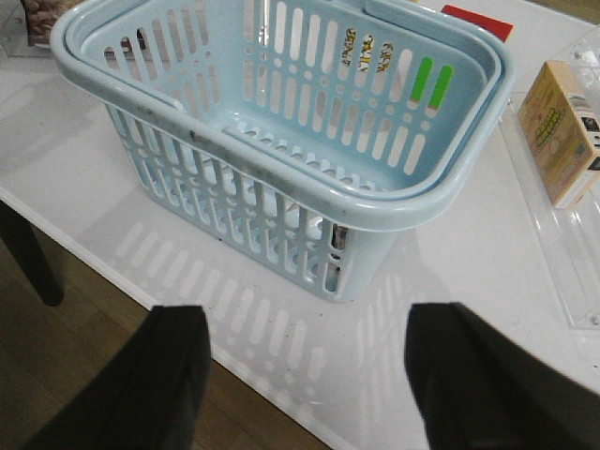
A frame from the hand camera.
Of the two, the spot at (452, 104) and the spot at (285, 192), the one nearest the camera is the spot at (285, 192).
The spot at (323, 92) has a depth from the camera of 21 inches.
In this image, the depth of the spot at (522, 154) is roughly 22 inches.
